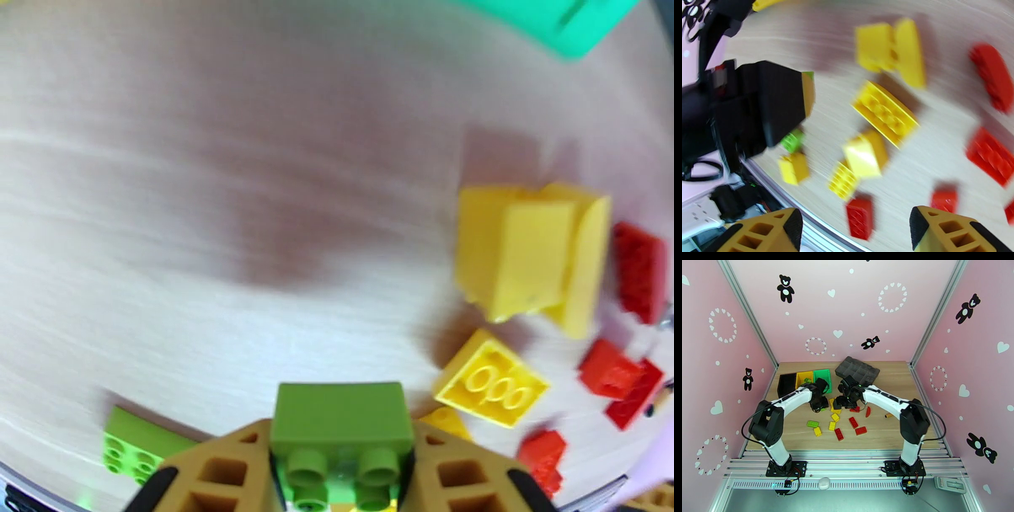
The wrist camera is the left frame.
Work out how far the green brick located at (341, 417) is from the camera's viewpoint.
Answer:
~3 inches
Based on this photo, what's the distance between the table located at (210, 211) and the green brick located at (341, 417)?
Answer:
~3 inches
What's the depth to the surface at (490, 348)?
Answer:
~5 inches
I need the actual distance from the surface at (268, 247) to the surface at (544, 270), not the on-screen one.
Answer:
~4 inches
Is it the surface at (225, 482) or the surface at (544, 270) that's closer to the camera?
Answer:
The surface at (225, 482)
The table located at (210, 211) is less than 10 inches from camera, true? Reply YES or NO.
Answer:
YES
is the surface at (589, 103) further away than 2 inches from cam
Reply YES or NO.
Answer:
YES
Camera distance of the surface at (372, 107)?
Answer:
~4 inches
